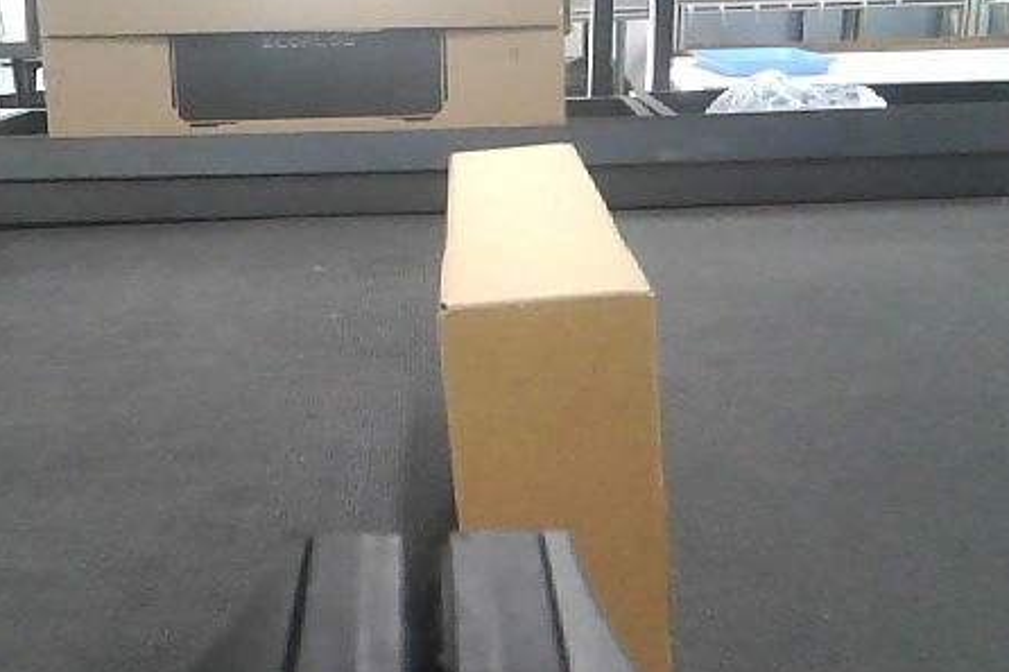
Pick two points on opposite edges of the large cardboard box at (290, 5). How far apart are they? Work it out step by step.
Real size ~ 47.1 cm
Edges: (38, 11), (565, 0)
Apparent size = sqrt((565 - 38)**2 + (11 - 0)**2) = 527 px
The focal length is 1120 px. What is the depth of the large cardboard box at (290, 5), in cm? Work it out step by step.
Distance = focal length * real size / apparent size = 1120 * 47.1 / 527 = 100.1 cm
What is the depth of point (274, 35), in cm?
101.1
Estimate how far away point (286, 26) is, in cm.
100.6
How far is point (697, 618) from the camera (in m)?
0.408
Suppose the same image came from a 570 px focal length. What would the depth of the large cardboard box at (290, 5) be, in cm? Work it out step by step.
Distance = focal length * real size / apparent size = 570 * 47.1 / 527 = 50.9 cm
